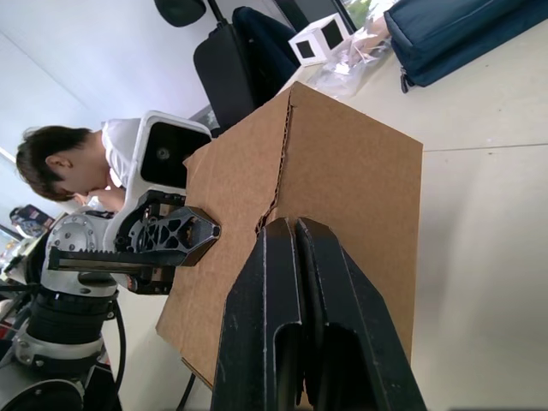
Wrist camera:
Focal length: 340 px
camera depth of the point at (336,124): 4.7 in
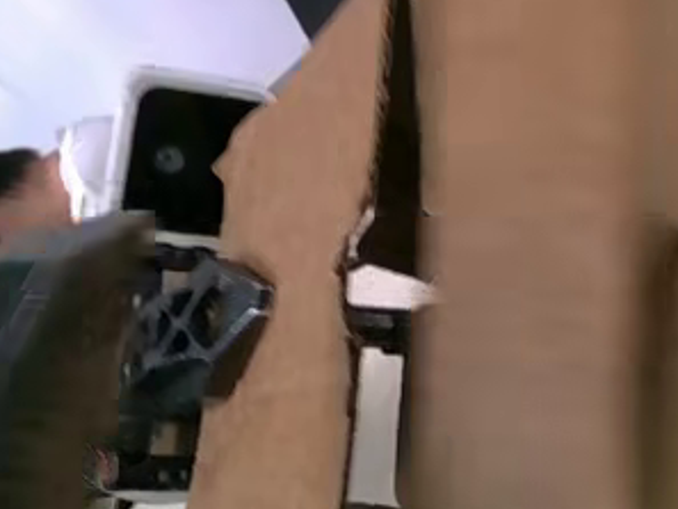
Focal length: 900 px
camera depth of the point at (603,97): 3.7 in
